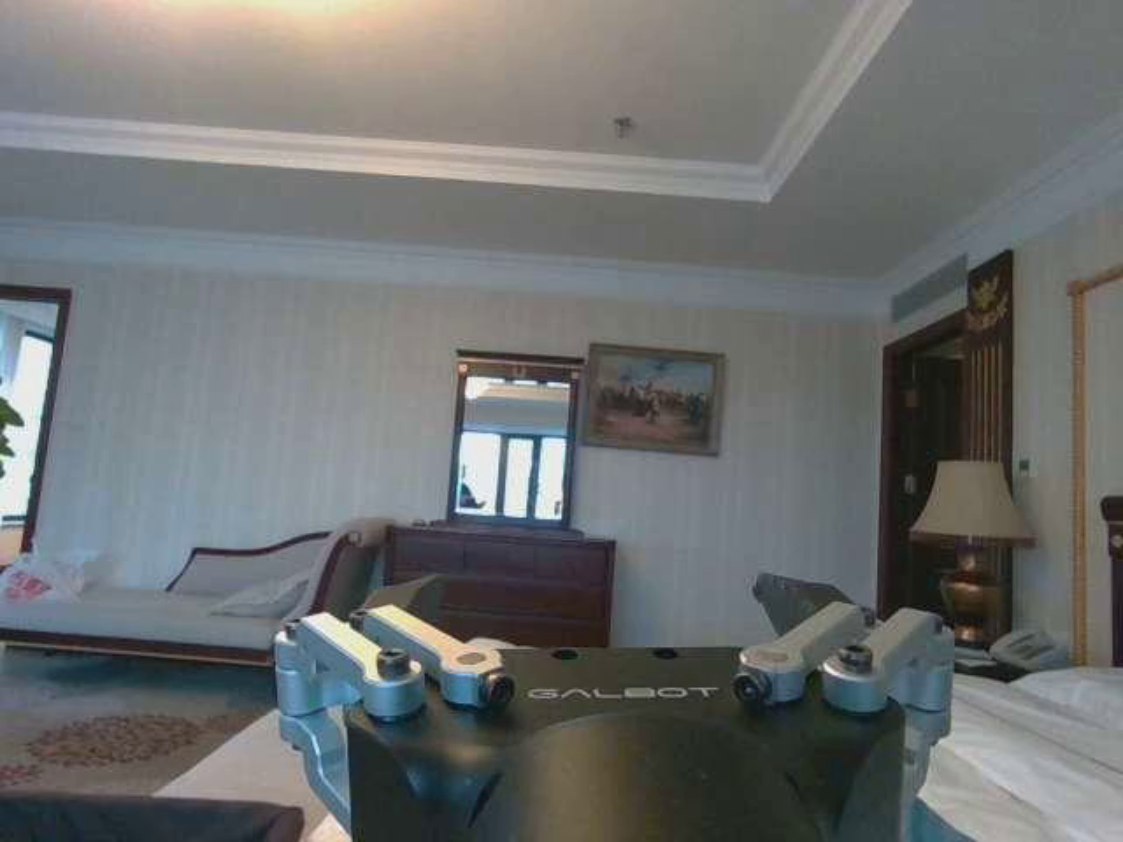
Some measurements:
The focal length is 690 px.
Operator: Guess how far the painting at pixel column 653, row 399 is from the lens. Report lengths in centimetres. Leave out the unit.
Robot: 402.2
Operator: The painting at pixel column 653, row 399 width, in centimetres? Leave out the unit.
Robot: 80.7
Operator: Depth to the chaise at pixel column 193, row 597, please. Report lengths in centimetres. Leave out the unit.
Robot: 362.6
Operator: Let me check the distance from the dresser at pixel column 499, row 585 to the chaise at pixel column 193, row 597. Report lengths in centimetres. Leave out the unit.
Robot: 165.0
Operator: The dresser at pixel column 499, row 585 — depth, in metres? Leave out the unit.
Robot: 3.421
